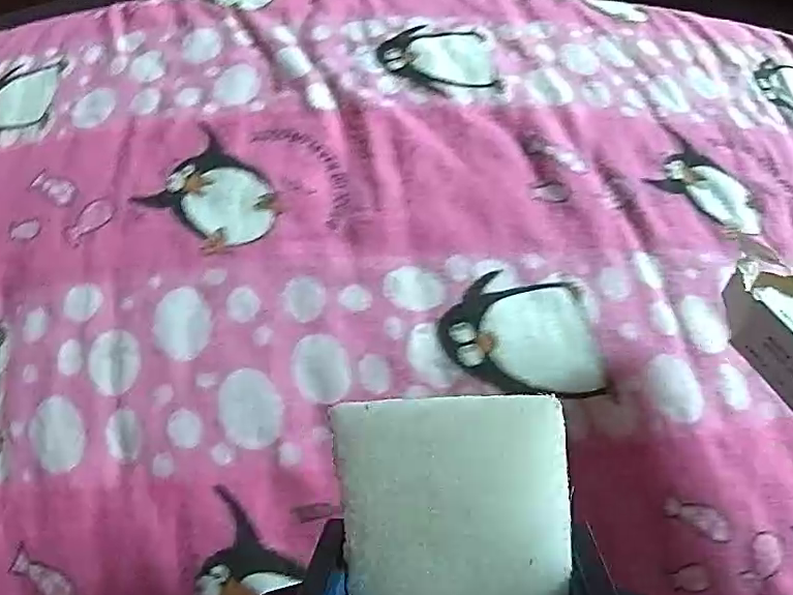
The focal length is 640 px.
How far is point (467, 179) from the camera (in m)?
0.219
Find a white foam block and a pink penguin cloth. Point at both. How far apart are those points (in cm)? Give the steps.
White foam block: at (455, 489), depth ≈ 10.3 cm
Pink penguin cloth: at (1, 340), depth ≈ 17.0 cm
Difference across the image ≈ 15.2 cm
Depth difference = 17.0 − 10.3 = 6.7 cm
Total distance = √(difference across the image² + depth difference²) = √(15.2² + 6.7²) = 16.6 cm
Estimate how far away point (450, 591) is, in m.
0.102
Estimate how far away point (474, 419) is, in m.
0.105
